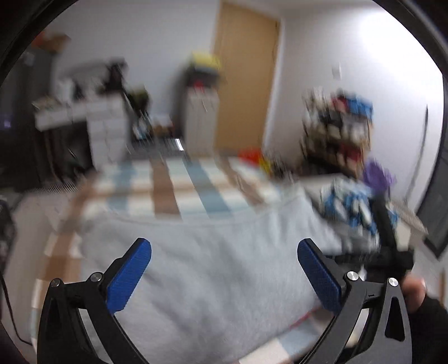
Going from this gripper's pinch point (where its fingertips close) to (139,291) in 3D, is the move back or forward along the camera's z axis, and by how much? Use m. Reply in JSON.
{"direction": "forward", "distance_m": 0.085}

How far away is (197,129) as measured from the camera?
4.836 feet

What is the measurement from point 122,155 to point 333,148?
183.6 centimetres

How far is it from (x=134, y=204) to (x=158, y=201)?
0.217ft

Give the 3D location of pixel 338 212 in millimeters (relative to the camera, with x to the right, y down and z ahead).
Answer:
(311, 63, 393)

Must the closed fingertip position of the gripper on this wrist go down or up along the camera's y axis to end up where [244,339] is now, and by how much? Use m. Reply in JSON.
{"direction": "down", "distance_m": 0.173}

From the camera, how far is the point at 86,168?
4.082 ft

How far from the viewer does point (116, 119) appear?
3.727 ft

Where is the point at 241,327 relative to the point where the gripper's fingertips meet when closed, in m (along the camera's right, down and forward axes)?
(0.027, 0.163, 0.062)

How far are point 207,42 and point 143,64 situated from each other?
0.709 meters

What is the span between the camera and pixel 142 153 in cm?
116.5

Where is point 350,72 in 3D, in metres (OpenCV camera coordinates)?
(1.206, -1.104, 1.037)

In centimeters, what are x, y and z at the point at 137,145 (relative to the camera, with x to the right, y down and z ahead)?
(-61.6, -32.0, 114.1)

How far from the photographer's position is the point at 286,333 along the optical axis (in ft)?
0.599

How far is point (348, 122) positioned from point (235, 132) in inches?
53.00

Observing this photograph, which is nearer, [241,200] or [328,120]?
[241,200]

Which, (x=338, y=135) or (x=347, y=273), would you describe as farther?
(x=338, y=135)

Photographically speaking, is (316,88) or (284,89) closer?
(316,88)

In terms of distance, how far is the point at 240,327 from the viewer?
19.2 cm

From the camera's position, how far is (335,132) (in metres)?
1.209

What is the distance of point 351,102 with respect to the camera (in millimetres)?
1018

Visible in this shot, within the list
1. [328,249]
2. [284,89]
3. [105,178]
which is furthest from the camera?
[284,89]

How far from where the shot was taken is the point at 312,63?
4.545 feet

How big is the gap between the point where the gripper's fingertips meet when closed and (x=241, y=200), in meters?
0.369

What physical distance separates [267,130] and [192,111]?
1265 millimetres

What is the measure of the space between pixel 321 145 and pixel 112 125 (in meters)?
1.830

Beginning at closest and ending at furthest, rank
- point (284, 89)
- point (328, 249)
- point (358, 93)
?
point (328, 249) < point (358, 93) < point (284, 89)
